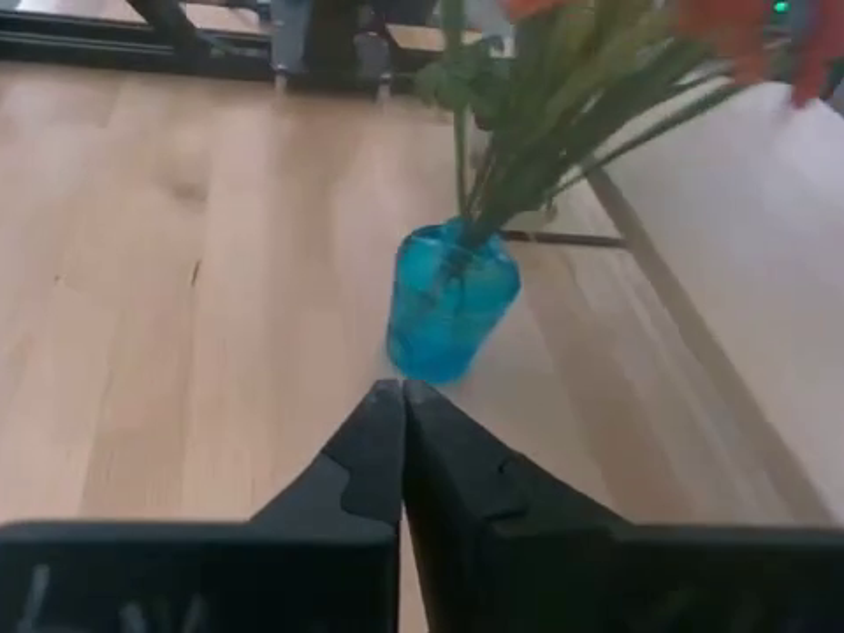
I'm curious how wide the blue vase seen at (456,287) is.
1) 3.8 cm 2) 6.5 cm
2

